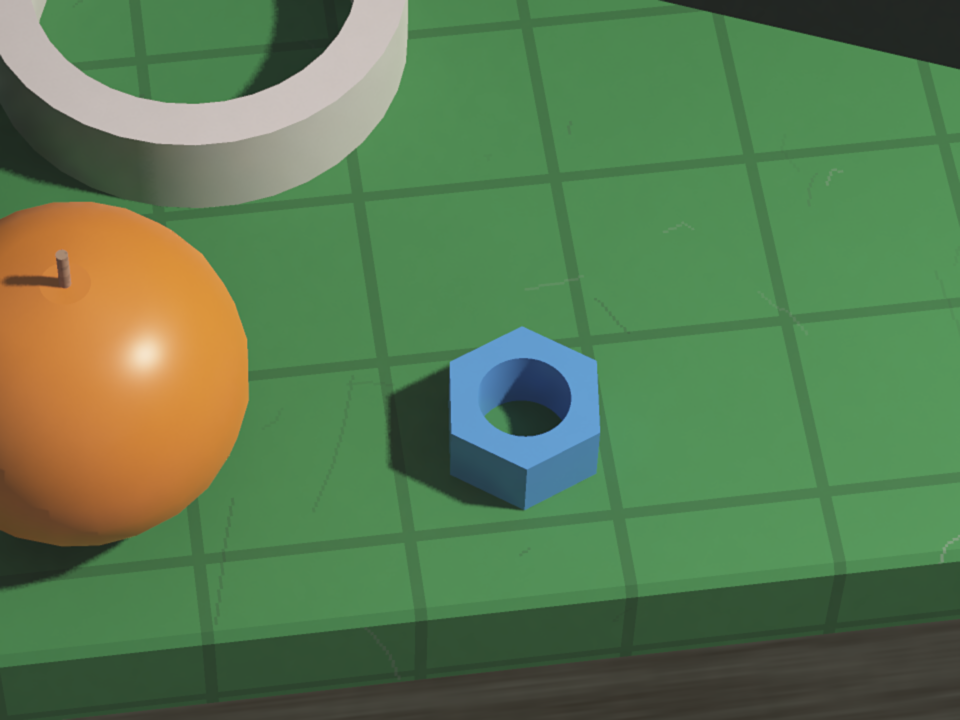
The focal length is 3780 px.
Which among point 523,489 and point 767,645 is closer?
point 523,489

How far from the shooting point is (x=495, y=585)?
814 millimetres

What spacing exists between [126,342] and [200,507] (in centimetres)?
6.5

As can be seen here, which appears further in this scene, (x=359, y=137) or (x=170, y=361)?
(x=359, y=137)

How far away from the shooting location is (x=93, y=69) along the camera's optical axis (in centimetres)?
88.9

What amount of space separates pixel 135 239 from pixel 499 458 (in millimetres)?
93

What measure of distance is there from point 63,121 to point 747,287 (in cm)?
15.9

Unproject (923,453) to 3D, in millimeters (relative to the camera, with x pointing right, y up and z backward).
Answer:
(98, -21, -835)

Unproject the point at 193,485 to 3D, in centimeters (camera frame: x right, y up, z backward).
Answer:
(-6.0, -2.6, -79.0)

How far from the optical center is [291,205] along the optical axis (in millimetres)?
868

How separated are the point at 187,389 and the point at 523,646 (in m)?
0.103

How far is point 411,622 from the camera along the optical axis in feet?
2.660

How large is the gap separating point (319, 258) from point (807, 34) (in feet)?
0.435

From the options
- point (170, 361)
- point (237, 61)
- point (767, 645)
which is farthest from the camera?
point (767, 645)

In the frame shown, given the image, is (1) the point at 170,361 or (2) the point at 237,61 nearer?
(1) the point at 170,361

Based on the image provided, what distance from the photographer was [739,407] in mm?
841

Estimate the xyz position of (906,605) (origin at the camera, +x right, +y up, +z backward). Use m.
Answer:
(0.094, -0.054, -0.835)

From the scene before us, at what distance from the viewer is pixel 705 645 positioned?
838 millimetres

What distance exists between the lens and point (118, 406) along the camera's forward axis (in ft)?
2.519

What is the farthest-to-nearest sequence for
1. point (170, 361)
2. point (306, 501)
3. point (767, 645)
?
point (767, 645), point (306, 501), point (170, 361)

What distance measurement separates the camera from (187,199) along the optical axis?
86.5cm

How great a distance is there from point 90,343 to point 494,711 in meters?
0.988

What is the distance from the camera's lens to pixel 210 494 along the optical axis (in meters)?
0.825
